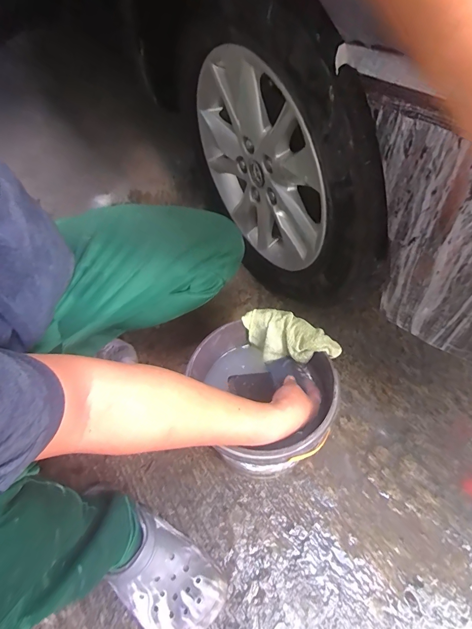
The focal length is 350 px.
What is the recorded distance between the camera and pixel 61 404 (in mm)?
281

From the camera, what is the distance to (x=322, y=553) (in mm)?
580

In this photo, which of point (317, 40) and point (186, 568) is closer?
point (317, 40)

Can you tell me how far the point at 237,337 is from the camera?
1.958ft

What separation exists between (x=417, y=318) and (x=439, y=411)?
36.5cm

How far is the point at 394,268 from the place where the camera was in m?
0.417

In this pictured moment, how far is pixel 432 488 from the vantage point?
0.620 metres

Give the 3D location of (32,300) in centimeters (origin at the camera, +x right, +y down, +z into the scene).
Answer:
(-21.2, -1.4, 36.1)

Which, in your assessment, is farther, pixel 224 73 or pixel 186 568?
pixel 224 73

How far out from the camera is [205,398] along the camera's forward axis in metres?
0.403

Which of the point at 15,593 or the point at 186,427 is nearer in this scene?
the point at 15,593

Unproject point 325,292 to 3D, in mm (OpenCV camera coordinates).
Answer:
(174, -43, 670)

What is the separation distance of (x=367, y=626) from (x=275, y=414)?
1.237 ft

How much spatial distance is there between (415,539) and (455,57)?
2.231 ft

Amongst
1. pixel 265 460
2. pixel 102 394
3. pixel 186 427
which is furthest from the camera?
pixel 265 460

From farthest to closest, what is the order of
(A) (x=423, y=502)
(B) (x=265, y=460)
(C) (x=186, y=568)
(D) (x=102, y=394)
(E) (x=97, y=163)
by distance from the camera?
1. (E) (x=97, y=163)
2. (A) (x=423, y=502)
3. (C) (x=186, y=568)
4. (B) (x=265, y=460)
5. (D) (x=102, y=394)

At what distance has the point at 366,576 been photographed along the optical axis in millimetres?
556

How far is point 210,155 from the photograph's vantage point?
847 millimetres

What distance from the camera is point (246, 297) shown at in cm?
91.2

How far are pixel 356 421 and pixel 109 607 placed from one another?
531 millimetres

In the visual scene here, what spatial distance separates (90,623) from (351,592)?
15.87 inches

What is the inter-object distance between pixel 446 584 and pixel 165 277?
65.7 cm

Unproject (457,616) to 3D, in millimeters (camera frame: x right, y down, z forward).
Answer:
(331, 452, 519)
